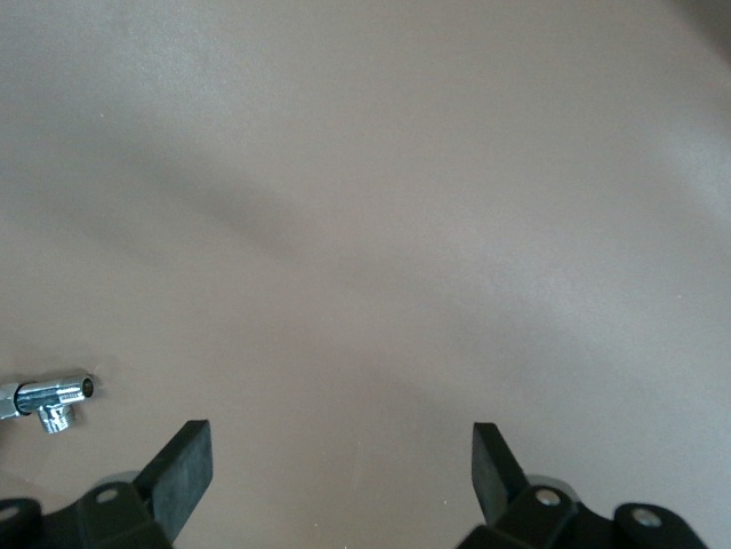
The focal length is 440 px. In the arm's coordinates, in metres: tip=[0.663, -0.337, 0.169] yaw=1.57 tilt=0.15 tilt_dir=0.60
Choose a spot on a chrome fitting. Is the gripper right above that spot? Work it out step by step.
Chrome fitting: pixel (45, 398)
Going straight down, the gripper lands at: (335, 314)
Offset right in the picture ~ -0.210 m
Offset up in the picture ~ -0.049 m
Picture right, in the arm's axes = (cos(yaw), sin(yaw)) = (cos(1.57), sin(1.57)) = (0.001, 1.000)
Picture up, in the arm's axes = (-sin(yaw), cos(yaw)) = (-1.000, 0.001)
Move = offset right * picture right + offset up * picture up = -0.210 * (0.001, 1.000) + (-0.049) * (-1.000, 0.001) = (0.049, -0.210) m
Target = tip + move = (0.663, -0.337) + (0.049, -0.210) = (0.712, -0.547) m
Length of the move = sqrt(0.049**2 + (-0.210)**2) = 0.216 m
Lined up (within 0.02 m)? 0.216 >= 0.02, so no
